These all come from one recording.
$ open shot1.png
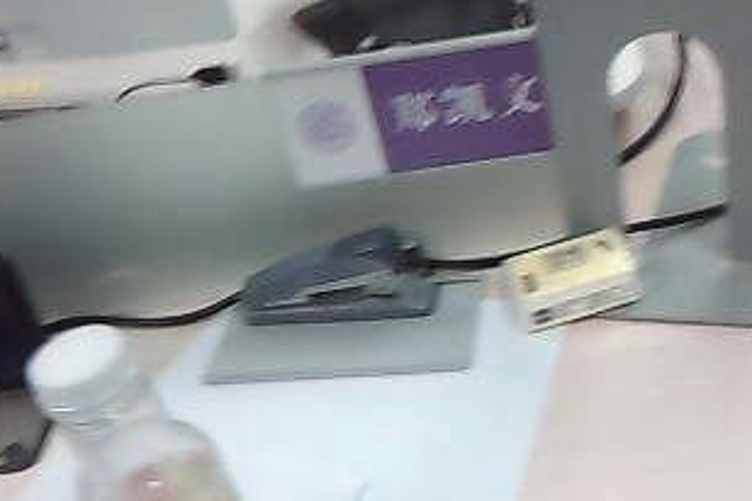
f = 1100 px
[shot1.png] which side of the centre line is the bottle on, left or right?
left
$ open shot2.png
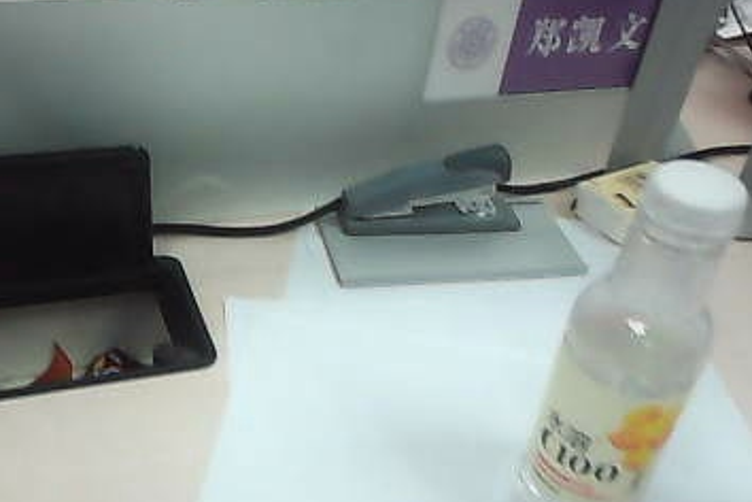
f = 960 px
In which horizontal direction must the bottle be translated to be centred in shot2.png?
left
